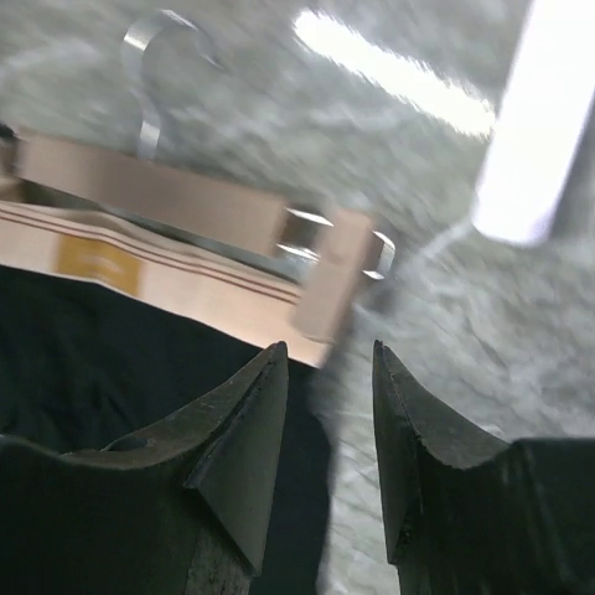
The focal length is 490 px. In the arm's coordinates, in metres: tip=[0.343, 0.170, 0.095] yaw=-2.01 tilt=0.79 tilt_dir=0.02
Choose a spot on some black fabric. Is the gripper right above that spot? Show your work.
Black fabric: pixel (70, 365)
Where the gripper would land: (412, 303)
Gap right in the picture ≈ -0.229 m
Gap up in the picture ≈ -0.057 m
Picture right, in the arm's axes = (cos(yaw), sin(yaw)) = (cos(-2.01), sin(-2.01)) = (-0.425, -0.905)
Picture up, in the arm's axes = (-sin(yaw), cos(yaw)) = (0.905, -0.425)
Move = gap right × picture right + gap up × picture up = -0.229 × (-0.425, -0.905) + (-0.057) × (0.905, -0.425) = (0.046, 0.231) m
New position = tip + move = (0.343, 0.170) + (0.046, 0.231) = (0.389, 0.401) m
Distance to move = √(0.046² + 0.231²) = 0.236 m
Lined up (within 0.02 m)? 0.236 ≥ 0.02, so no
